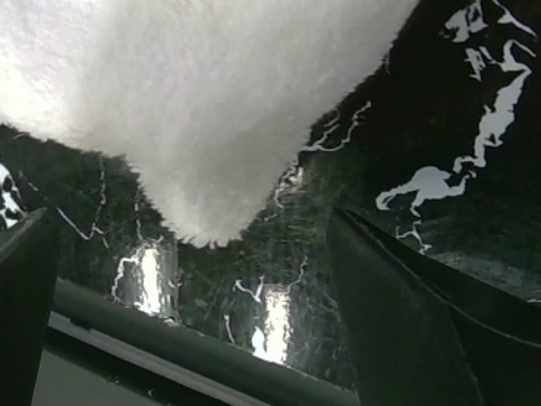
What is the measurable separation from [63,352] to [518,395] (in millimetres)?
225

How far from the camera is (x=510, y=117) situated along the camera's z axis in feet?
0.45

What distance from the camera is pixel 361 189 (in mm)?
160

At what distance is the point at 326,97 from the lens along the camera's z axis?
12.4cm

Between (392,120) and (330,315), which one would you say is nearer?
(392,120)

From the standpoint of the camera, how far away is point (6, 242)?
0.11 m

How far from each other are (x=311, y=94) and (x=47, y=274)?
0.08m

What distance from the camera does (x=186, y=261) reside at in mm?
199

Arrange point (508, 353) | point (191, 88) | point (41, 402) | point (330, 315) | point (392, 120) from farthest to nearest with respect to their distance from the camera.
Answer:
1. point (41, 402)
2. point (330, 315)
3. point (392, 120)
4. point (191, 88)
5. point (508, 353)

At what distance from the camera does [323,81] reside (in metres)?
0.12

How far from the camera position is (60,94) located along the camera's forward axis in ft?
0.43

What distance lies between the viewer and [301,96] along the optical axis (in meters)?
0.12

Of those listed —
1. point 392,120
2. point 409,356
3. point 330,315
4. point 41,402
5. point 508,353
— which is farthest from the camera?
point 41,402

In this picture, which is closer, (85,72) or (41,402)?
(85,72)

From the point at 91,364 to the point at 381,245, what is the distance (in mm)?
174

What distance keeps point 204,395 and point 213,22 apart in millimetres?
160

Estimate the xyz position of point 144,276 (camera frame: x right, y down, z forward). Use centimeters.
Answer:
(-4.7, 2.7, 21.1)

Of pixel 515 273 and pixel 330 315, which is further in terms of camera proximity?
pixel 330 315

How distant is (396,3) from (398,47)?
0.093ft

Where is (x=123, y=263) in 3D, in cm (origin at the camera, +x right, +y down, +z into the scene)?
(-5.5, 2.2, 21.2)

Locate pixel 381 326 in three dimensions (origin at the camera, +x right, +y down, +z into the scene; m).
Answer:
(0.021, 0.023, 0.116)

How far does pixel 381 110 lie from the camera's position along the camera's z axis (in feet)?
0.49

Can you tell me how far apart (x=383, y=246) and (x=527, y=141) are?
4.7 centimetres
